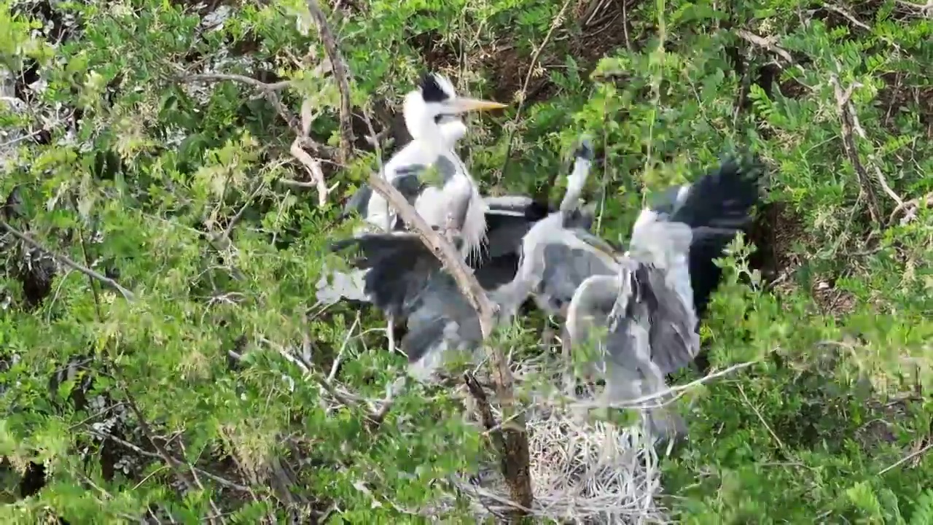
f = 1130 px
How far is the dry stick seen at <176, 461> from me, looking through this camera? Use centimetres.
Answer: 280.2 centimetres
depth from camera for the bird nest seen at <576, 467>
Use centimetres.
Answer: 257.3 centimetres
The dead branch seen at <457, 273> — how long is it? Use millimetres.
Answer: 1069 millimetres
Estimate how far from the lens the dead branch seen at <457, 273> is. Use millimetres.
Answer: 2206 millimetres
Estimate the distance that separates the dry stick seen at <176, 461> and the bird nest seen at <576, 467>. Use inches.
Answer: 39.3 inches
